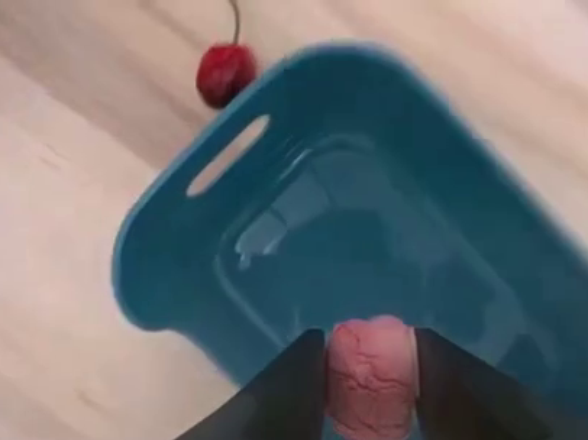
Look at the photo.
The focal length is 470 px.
Would a student be correct in claiming the camera is closer to the small pink fruit near column 371, row 379 than to the cherry near column 225, row 71? Return JSON. Answer: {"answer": "yes"}
Making a collage where they overlap and the real depth order is kept, which of the cherry near column 225, row 71 or the small pink fruit near column 371, row 379 goes in front? Return JSON. Answer: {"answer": "the small pink fruit"}
If the arm picks up the cherry near column 225, row 71 and sets it down on the small pink fruit near column 371, row 379, is its sideways motion in the image leftward? Return JSON. Answer: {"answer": "no"}
If the image were wrongly displayed as its mirror image, which way would one look from the cherry near column 225, row 71 to find the small pink fruit near column 371, row 379, left or right? Return JSON. Answer: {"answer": "left"}
